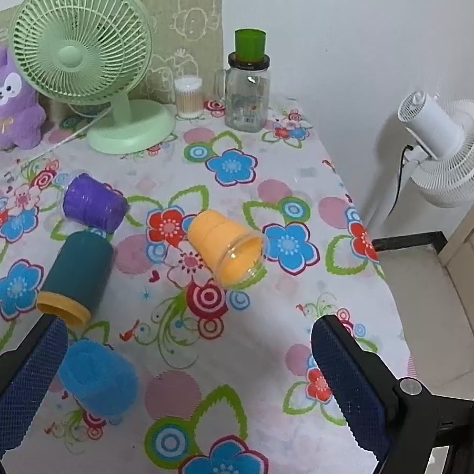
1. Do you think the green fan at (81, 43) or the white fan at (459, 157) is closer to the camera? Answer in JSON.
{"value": "green fan"}
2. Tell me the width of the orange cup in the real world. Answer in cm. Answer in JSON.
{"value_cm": 6.2}
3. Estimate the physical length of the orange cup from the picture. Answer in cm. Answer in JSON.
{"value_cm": 10.1}
